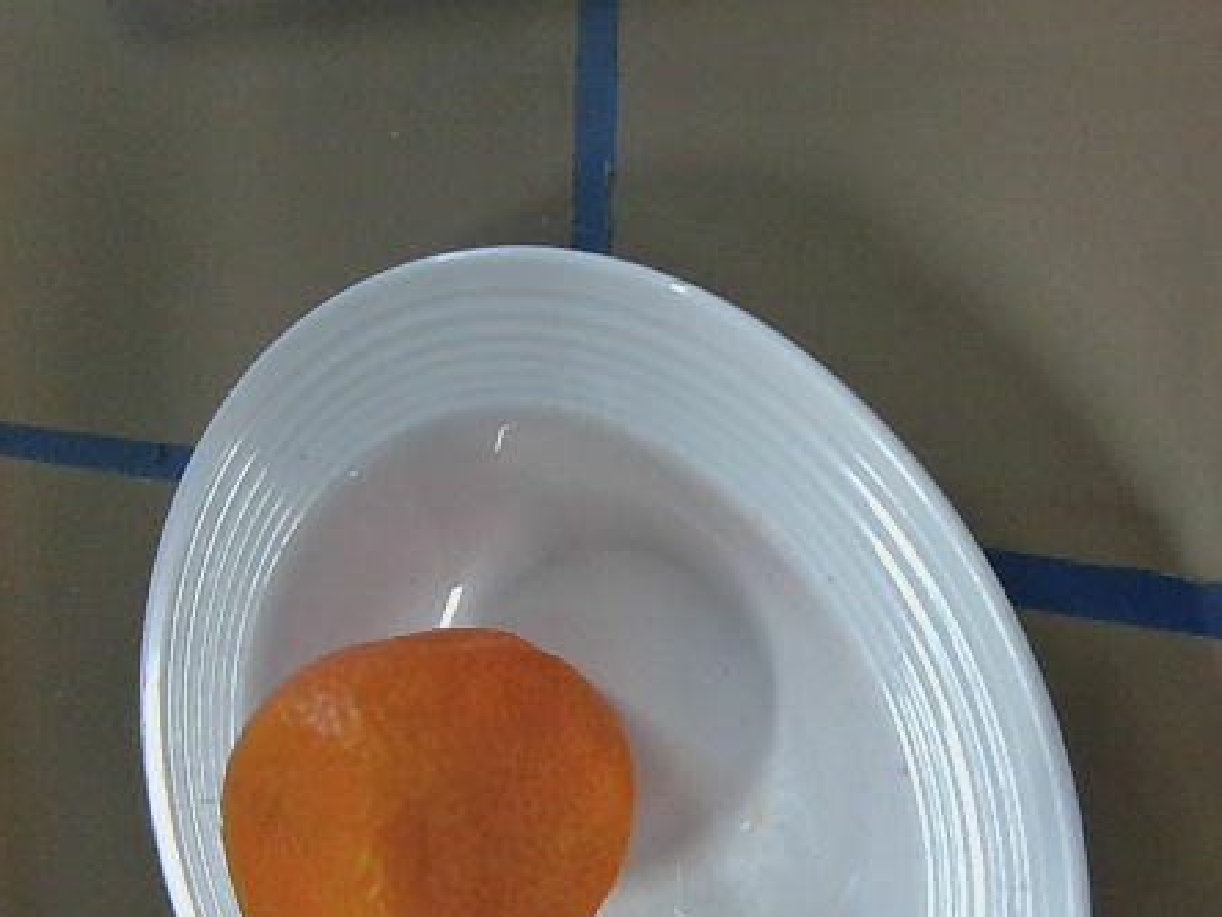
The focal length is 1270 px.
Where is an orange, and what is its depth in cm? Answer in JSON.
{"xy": [425, 797], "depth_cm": 21.9}
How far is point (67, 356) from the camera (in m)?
0.352
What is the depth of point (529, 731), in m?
0.235
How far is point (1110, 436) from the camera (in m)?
0.214
